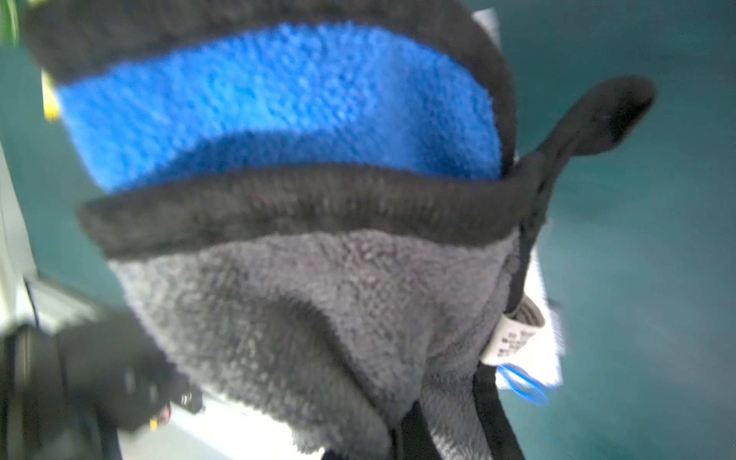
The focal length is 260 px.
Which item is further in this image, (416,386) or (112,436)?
(112,436)

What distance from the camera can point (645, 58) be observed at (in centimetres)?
14.1

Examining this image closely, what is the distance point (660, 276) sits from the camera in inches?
6.27

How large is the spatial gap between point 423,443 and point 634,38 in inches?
8.31

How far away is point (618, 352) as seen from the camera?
0.176m

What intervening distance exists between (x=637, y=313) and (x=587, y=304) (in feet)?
0.087

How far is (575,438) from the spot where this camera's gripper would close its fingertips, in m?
0.215

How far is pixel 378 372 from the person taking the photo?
0.068m

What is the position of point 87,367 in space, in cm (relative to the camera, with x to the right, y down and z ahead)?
(-13.5, 6.2, 12.3)

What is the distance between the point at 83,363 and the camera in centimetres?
12.2

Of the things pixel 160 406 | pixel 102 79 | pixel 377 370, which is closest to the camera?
pixel 102 79

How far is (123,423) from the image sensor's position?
5.62 inches

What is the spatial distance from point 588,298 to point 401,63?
0.203 metres

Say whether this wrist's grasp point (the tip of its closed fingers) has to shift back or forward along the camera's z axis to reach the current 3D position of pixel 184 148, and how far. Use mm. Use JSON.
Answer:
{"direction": "back", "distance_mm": 44}

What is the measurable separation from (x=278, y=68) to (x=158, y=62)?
21mm

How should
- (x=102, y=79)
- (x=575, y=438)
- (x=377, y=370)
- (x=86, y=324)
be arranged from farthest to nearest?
(x=575, y=438), (x=86, y=324), (x=377, y=370), (x=102, y=79)

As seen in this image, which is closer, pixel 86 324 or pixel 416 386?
pixel 416 386

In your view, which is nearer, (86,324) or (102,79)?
(102,79)

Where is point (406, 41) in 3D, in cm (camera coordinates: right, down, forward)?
(0.7, -3.5, 5.2)

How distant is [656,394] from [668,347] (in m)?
0.035

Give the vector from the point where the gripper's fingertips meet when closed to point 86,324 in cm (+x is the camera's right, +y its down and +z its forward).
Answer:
(-15.4, -0.4, 4.1)

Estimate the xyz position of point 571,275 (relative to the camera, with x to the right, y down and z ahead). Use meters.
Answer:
(0.138, 0.030, 0.176)

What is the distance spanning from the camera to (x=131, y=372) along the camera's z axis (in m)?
0.143

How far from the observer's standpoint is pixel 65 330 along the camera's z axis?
130mm

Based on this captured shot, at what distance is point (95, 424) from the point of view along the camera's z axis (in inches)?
4.97

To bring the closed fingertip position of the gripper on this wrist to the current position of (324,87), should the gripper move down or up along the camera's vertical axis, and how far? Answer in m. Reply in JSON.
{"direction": "up", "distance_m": 0.076}

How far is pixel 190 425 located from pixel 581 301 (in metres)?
0.518
